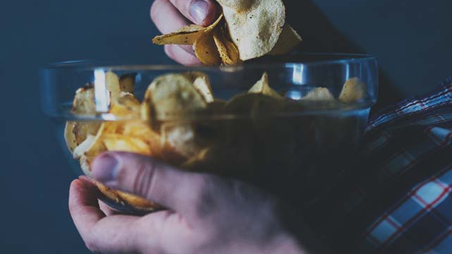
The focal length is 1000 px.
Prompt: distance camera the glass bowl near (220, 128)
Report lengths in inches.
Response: 22.3in

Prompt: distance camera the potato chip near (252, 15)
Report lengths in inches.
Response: 28.1in

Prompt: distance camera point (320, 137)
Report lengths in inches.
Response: 23.9in

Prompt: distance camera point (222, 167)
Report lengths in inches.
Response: 23.1in

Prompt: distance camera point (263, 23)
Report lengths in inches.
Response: 28.1in

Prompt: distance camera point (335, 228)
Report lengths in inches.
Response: 28.4in

